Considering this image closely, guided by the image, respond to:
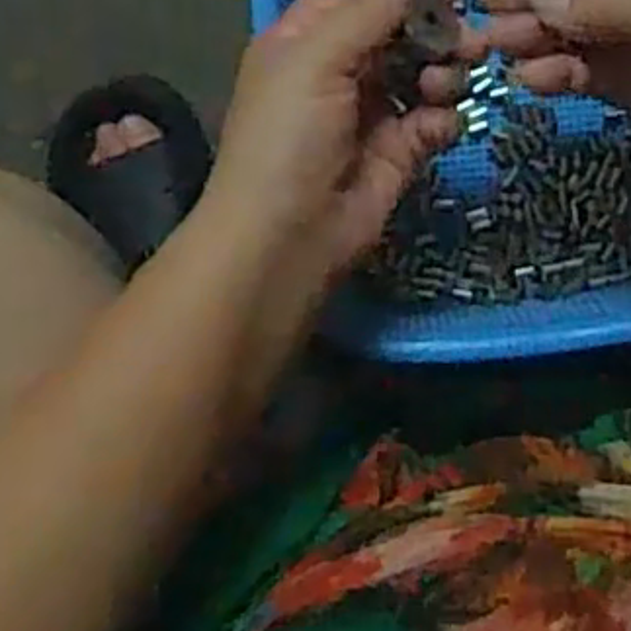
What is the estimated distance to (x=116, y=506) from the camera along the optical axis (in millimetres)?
390

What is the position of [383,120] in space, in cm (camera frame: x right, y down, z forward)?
(2.7, -7.7, 44.0)

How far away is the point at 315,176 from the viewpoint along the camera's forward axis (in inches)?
15.31

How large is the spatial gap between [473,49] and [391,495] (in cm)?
21.0

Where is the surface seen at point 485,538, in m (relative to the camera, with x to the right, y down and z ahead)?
(0.069, 0.090, 0.452)

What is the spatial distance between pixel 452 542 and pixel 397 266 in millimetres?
146

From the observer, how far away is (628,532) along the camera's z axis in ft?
1.47

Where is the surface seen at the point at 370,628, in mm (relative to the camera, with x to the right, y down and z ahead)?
(21, 113, 413)

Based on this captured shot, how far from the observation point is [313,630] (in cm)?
41.3

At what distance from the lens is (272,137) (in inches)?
15.14

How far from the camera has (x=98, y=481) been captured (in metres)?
0.39

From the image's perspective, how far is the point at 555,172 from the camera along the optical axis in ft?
1.76

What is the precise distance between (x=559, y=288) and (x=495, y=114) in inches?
3.59

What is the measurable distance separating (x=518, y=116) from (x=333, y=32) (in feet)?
0.55

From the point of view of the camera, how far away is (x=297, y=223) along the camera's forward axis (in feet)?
1.28

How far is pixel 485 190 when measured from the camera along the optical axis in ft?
1.78
